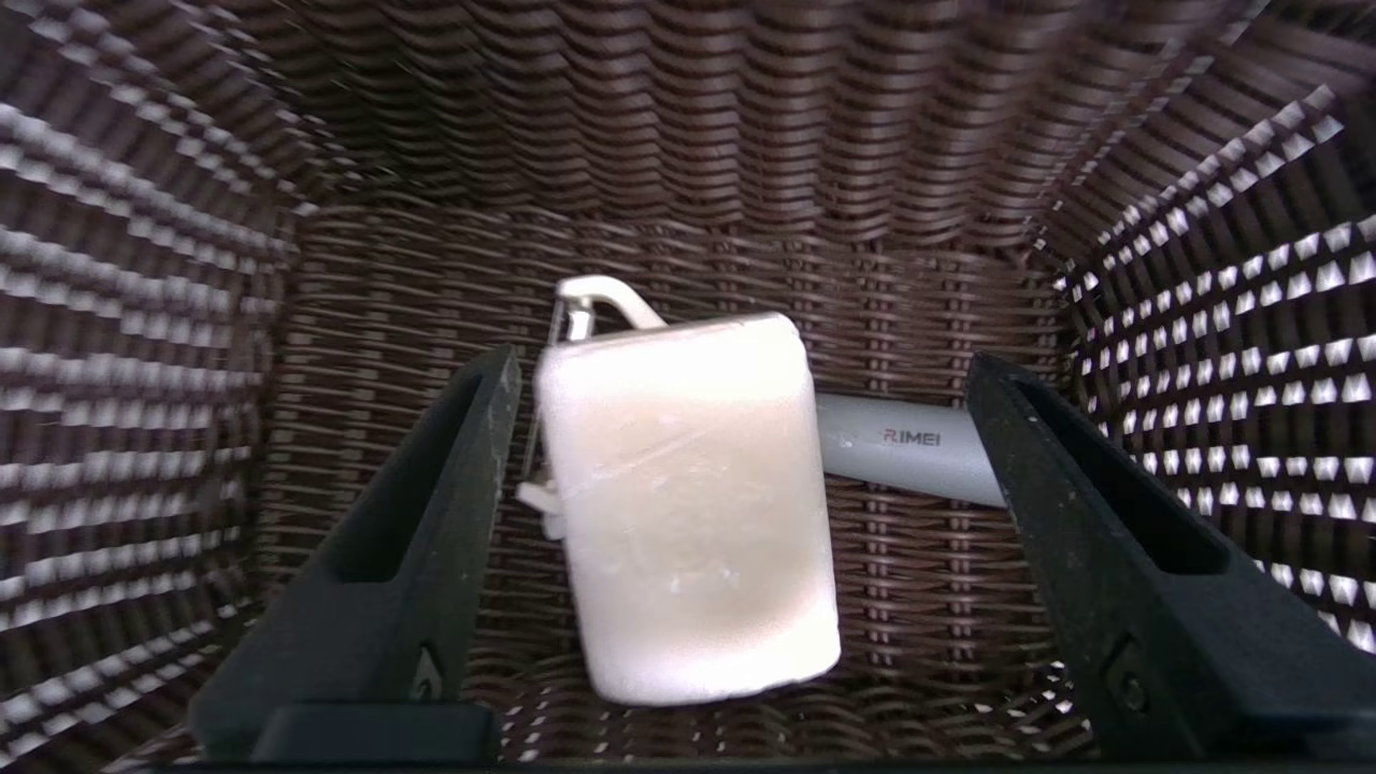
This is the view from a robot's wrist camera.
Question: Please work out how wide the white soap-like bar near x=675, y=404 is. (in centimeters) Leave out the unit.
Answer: 6.0

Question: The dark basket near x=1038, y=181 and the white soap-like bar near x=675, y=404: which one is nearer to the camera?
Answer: white soap-like bar

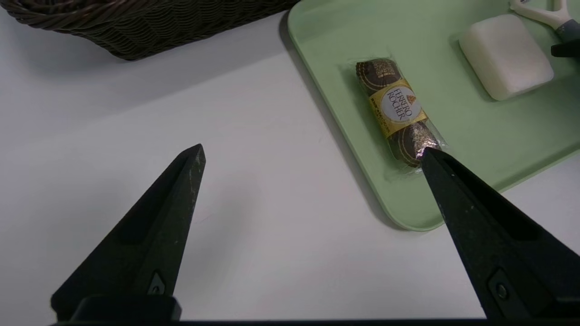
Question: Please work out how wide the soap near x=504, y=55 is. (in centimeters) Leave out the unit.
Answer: 6.6

